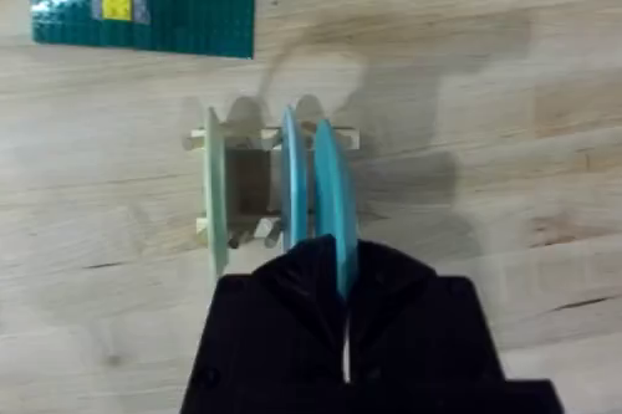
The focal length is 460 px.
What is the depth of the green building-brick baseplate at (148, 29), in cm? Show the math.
Real size ≈ 16.1 cm
Edges: (32, 29), (253, 29)
Size in the image = 253 - 32 = 221 px
Depth = focal length * real size / size in the image = 460 * 16.1 / 221 = 33.5 cm
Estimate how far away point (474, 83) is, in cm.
35.7
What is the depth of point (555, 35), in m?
0.35
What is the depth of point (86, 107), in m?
0.35
